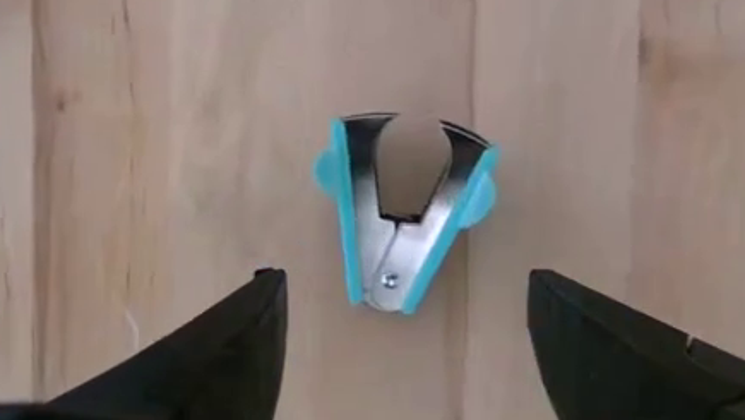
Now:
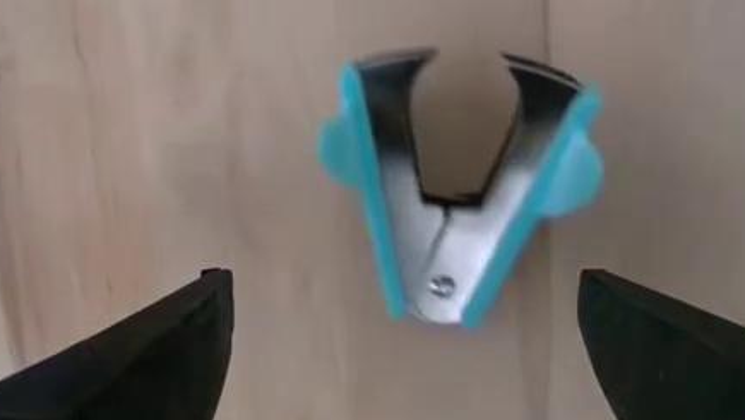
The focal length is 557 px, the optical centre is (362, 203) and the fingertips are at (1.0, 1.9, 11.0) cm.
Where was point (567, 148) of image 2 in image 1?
[478, 182]
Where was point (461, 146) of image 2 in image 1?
[407, 182]
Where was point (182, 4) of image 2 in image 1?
[216, 67]
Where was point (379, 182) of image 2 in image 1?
[352, 201]
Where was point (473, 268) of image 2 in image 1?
[413, 267]
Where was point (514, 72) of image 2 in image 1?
[447, 132]
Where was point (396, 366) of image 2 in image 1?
[351, 346]
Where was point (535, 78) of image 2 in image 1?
[460, 136]
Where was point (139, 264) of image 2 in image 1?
[155, 260]
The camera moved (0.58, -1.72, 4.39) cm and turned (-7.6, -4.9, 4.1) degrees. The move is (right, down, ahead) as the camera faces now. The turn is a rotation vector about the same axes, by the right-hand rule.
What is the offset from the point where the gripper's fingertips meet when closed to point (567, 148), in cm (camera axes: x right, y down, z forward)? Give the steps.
In image 1: (478, 182)
Lens distortion: small
Corrected for the turn = (478, 182) rotated by (7.6, 4.9, -4.1) degrees = (526, 96)
Shift in y = 96 - 148 = -52 px
Pixels from centre = 96 - 203 = -107 px
Depth = (focal length * move down - pixels from centre * move ahead) / shift = (557 * (-1.72) - (-107) * 4.39) / (-52) = (-958.04 - (-469.73)) / (-52) = -488.31 / (-52) = 9.4 cm
Right of the camera = (x - centre x) * depth / focal length = (567 - 362) * 9.4 / 557 = 3.5 cm
Down from the camera = (y - centre y) * depth / focal length = (148 - 203) * 9.4 / 557 = -0.9 cm
Offset = (right, down, depth) - fingertips = (3.5, -0.9, 9.4) - (1.0, 1.9, 11.0) = (2.5, -2.8, -1.6) cm
Would closing now pinch that exact spot? no
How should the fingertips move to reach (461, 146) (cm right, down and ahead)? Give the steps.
In image 1: (407, 182)
Lens distortion: small
Corrected for the turn = (407, 182) rotated by (7.6, 4.9, -4.1) degrees = (452, 102)
Shift in y = 102 - 146 = -44 px
Pixels from centre = 102 - 203 = -101 px
Depth = (focal length * move down - pixels from centre * move ahead) / shift = (557 * (-1.72) - (-101) * 4.39) / (-44) = (-958.04 - (-443.39)) / (-44) = -514.65 / (-44) = 11.7 cm
Right of the camera = (x - centre x) * depth / focal length = (461 - 362) * 11.7 / 557 = 2.1 cm
Down from the camera = (y - centre y) * depth / focal length = (146 - 203) * 11.7 / 557 = -1.2 cm
Offset = (right, down, depth) - fingertips = (2.1, -1.2, 11.7) - (1.0, 1.9, 11.0) = (1.1, -3.1, 0.7) cm
Would closing now pinch that exact spot? no
